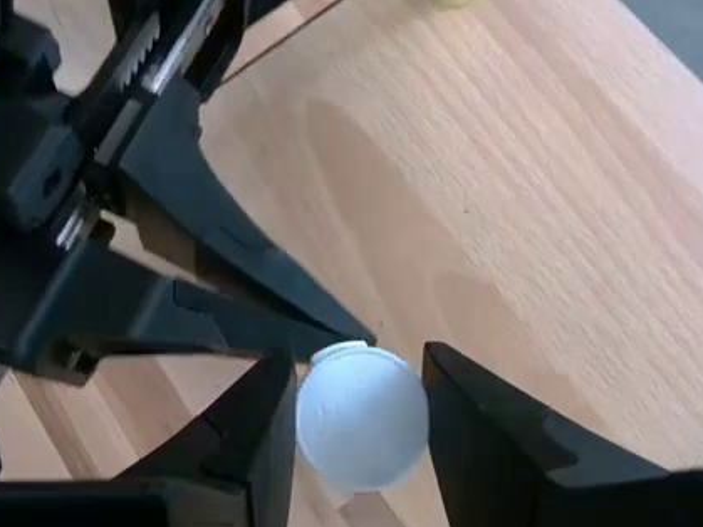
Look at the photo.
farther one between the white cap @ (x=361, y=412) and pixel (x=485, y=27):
Pixel (x=485, y=27).
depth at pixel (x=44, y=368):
0.106m.
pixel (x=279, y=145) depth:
0.221m.
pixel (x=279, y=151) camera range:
0.220m.
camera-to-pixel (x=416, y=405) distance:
0.097m.
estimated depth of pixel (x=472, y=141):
0.219m.
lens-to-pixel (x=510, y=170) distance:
0.217m.
